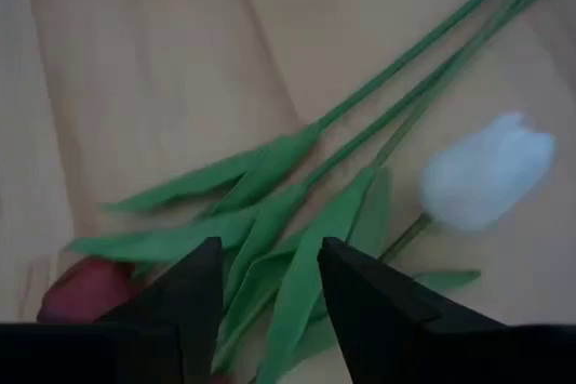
Relative to the claw's center line in the wrist camera, how far up or down is the stem at (431,36)? Jog 6.6 centimetres up.
Say whether the leaf at (441,281) is less than 14 centimetres from the pincer tips. (Y/N) Y
how much left or right till im lined up with the stem at (431,36) From here, 8.1 centimetres right.
How far in front of the end effector tip, along its axis, is the stem at (431,36)? 8.8 centimetres forward.
